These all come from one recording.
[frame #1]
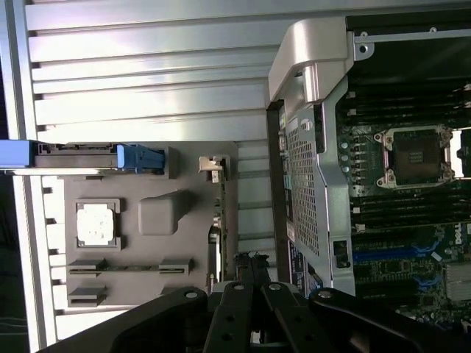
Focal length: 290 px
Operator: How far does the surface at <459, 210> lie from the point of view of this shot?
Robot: 35.3 cm
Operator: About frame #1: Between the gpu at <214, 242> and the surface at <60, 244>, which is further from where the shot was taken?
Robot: the surface at <60, 244>
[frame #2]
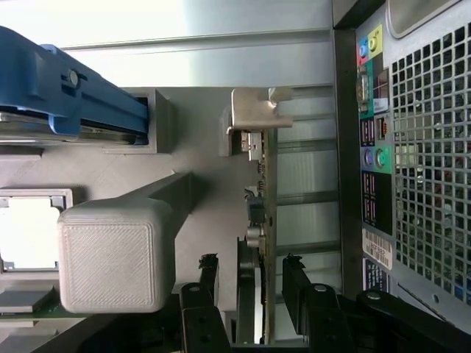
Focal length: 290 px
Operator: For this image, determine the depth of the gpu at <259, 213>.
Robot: 14.5 cm
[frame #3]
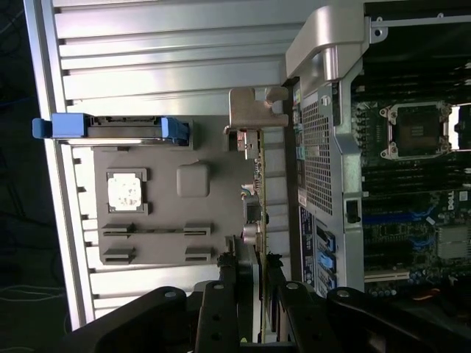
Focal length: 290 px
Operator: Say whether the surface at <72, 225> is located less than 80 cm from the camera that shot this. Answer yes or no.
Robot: yes
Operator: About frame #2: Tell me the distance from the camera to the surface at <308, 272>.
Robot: 22.7 cm
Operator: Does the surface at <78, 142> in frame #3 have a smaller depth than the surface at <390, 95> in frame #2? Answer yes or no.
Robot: no
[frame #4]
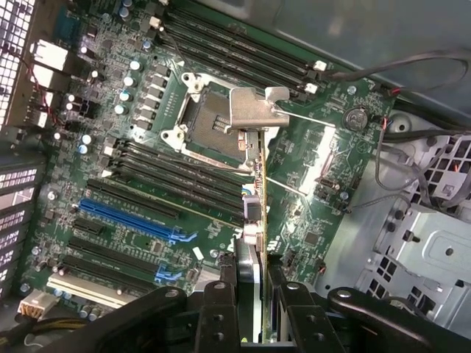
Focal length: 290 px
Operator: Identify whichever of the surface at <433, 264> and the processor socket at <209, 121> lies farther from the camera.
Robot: the processor socket at <209, 121>
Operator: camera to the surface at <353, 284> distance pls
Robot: 31.8 cm
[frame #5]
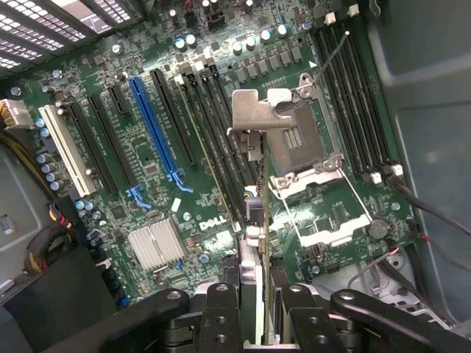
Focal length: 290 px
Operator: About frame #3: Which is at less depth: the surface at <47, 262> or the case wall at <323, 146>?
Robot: the case wall at <323, 146>
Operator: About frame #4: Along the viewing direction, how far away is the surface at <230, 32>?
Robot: 25.6 cm
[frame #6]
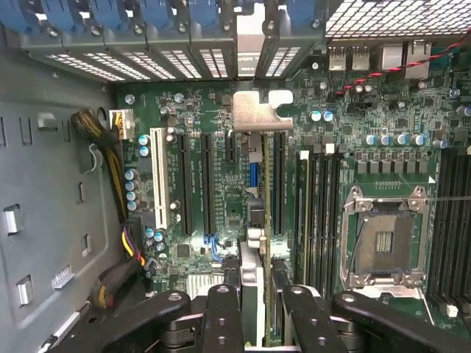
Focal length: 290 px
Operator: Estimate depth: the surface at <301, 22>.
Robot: 12.6 cm
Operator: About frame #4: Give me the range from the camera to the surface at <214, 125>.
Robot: 26.8 cm
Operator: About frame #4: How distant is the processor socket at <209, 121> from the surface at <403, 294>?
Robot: 23.7 cm
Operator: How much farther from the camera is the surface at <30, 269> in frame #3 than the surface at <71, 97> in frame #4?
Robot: 101.3 cm
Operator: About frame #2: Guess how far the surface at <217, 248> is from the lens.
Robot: 21.8 cm
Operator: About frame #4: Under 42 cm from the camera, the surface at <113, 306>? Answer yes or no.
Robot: yes
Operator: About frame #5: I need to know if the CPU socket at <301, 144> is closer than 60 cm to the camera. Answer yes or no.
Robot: yes
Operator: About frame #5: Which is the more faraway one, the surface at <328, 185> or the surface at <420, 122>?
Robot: the surface at <328, 185>
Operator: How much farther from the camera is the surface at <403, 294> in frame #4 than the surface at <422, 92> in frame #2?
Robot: 12.7 cm
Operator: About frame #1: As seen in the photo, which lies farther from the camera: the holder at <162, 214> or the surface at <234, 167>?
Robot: the surface at <234, 167>
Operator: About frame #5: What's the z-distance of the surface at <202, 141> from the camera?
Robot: 26.7 cm
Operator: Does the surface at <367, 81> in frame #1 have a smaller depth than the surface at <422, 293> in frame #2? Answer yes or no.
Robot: no
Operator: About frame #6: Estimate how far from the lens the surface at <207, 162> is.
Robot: 24.1 cm
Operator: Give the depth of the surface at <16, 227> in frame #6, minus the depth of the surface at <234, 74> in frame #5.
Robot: -11.9 cm
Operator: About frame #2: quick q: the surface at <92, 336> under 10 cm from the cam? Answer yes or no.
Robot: yes
